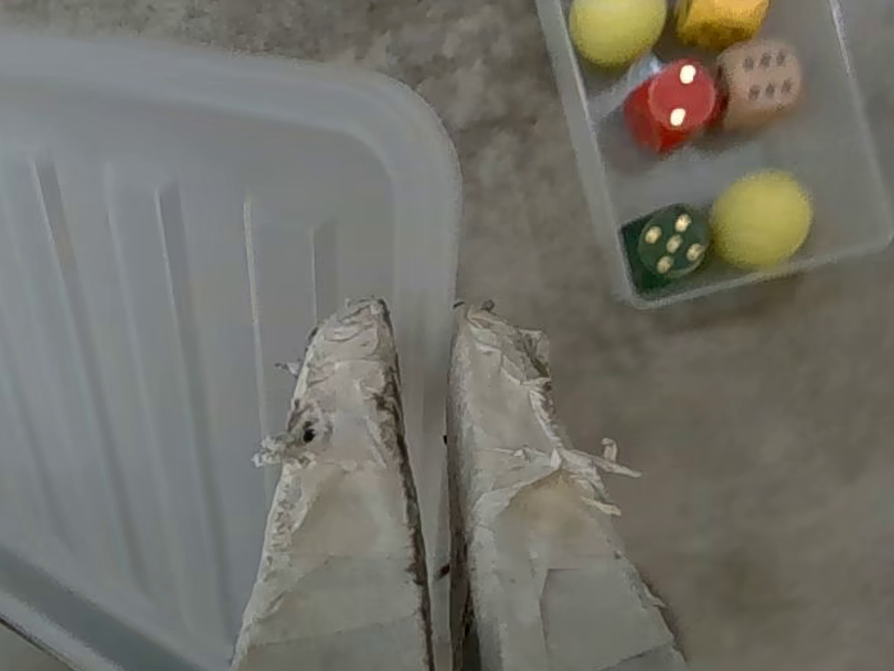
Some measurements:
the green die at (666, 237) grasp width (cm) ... 5.9
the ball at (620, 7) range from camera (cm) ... 56.4
